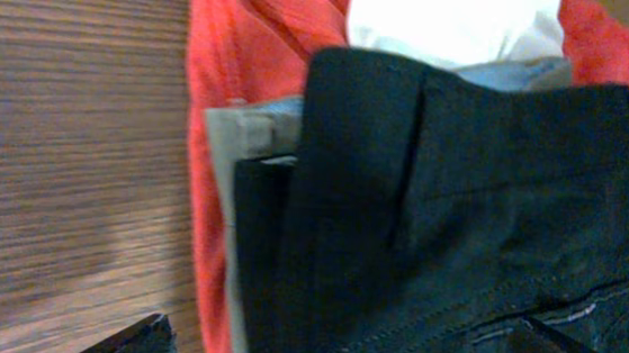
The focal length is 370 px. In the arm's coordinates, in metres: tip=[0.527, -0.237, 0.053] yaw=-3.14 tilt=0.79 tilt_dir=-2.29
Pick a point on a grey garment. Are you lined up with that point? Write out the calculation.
Grey garment: at (252, 130)
Spot straight below the gripper: (304, 321)
Error right in the picture: about -0.016 m
Error up in the picture: about 0.060 m
Picture right, in the arm's axes = (cos(yaw), sin(yaw)) = (cos(-3.14), sin(-3.14)) = (-1.000, -0.002)
Picture up, in the arm's axes = (-sin(yaw), cos(yaw)) = (0.002, -1.000)
Move = error right * picture right + error up * picture up = -0.016 * (-1.000, -0.002) + 0.060 * (0.002, -1.000) = (0.016, -0.060) m
New position = tip + move = (0.527, -0.237) + (0.016, -0.060) = (0.543, -0.297) m
Length of the move = sqrt(0.016^2 + (-0.060)^2) = 0.062 m
Lined up (within 0.02 m)? 0.062 >= 0.02, so no
